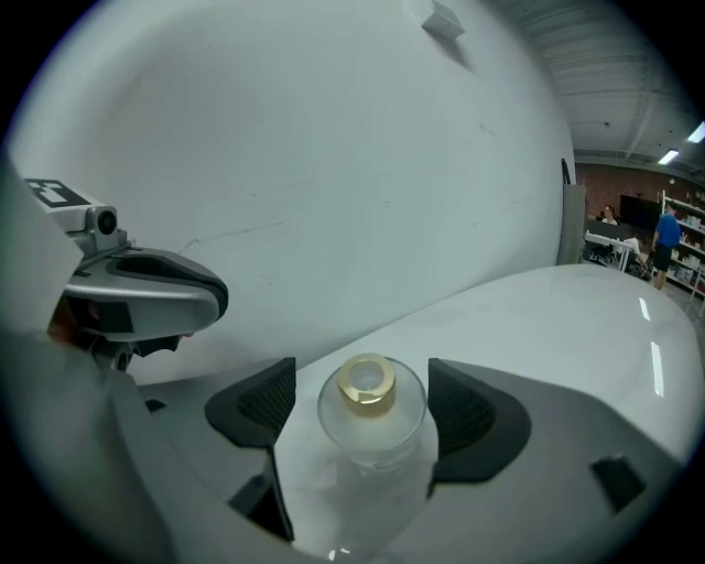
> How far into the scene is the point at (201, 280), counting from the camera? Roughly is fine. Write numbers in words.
nine centimetres
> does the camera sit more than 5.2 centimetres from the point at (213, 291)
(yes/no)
yes
